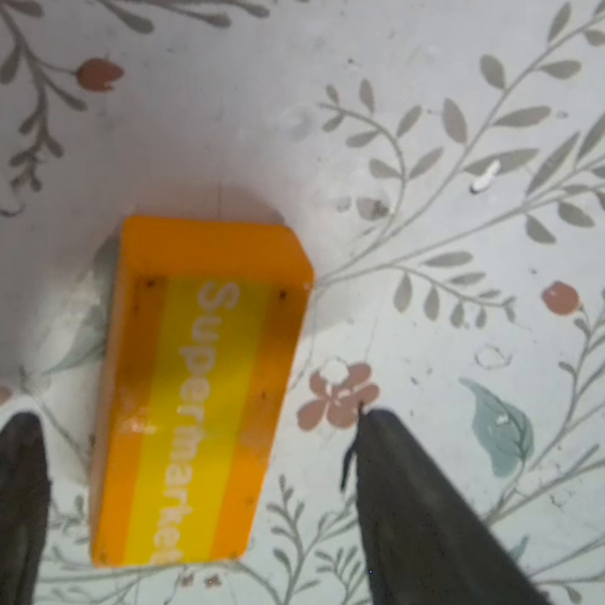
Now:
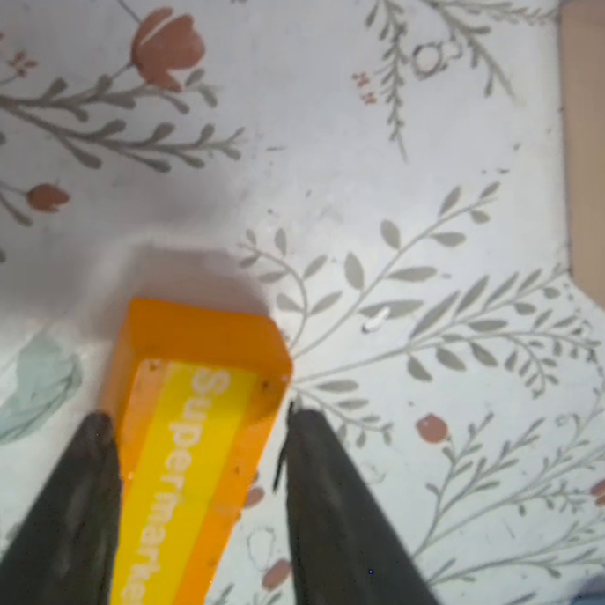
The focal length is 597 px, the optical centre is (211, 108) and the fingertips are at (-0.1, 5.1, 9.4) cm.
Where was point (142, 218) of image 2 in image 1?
[207, 87]
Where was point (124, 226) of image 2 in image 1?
[189, 98]
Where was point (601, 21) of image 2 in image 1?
out of view
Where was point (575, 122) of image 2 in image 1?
out of view
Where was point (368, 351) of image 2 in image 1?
[480, 215]
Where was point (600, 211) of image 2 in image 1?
out of view
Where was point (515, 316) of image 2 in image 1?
out of view
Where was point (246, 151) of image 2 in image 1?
out of view
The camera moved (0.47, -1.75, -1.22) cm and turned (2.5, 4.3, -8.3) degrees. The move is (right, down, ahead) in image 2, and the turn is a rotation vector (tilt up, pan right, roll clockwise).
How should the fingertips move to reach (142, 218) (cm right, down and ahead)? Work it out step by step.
Match in image 1: (207, 87)
Lens distortion: small, but non-square pixels can throw off triangulation
Estimated depth ≈ 10.4 cm
Right of the camera = (x − centre x) × depth / focal length = (142 − 211) × 10.4 / 597 = -1.2 cm
Down from the camera = (y − centre y) × depth / focal length = (218 − 108) × 10.4 / 597 = 1.9 cm
From the fingertips = (right, down, depth) − fingertips = (-1.2, 1.9, 10.4) − (-0.1, 5.1, 9.4) = (-1.1, -3.2, 1.0) cm
Is that point where the fingertips would close? no
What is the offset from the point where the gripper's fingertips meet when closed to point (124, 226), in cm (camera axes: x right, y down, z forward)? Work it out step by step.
Match in image 1: (189, 98)
Lens distortion: small
With the camera's turn undone = (189, 98) rotated by (-2.5, -4.3, 8.3) degrees = (144, 118)
Shift in y = 118 − 226 = -108 px
Pixels from centre = 118 − 108 = 10 px
Depth = (focal length × move down − pixels from centre × move ahead) / shift = (597 × (-1.75) − 10 × (-1.22)) / (-108) = (-1044.75 − (-12.2)) / (-108) = -1032.55 / (-108) = 9.6 cm
Right of the camera = (x − centre x) × depth / focal length = (124 − 211) × 9.6 / 597 = -1.4 cm
Down from the camera = (y − centre y) × depth / focal length = (226 − 108) × 9.6 / 597 = 1.9 cm
From the fingertips = (right, down, depth) − fingertips = (-1.4, 1.9, 9.6) − (-0.1, 5.1, 9.4) = (-1.3, -3.2, 0.2) cm
Is that point where the fingertips would close? no
